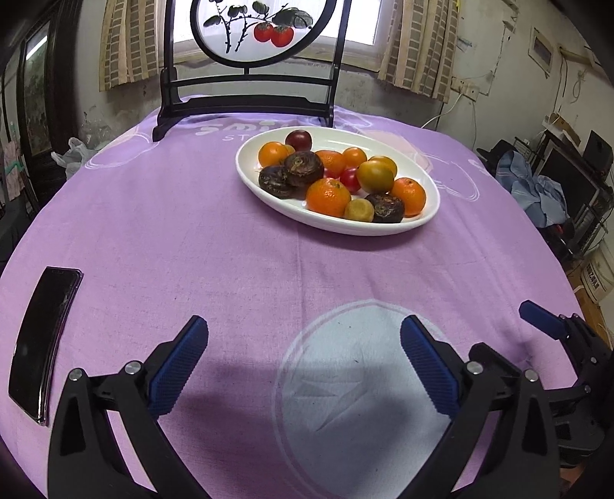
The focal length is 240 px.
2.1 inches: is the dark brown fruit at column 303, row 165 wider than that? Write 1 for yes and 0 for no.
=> 0
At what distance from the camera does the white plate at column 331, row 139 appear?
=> Its depth is about 14.0 inches.
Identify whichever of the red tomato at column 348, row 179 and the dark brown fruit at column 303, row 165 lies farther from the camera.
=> The red tomato, I'd say.
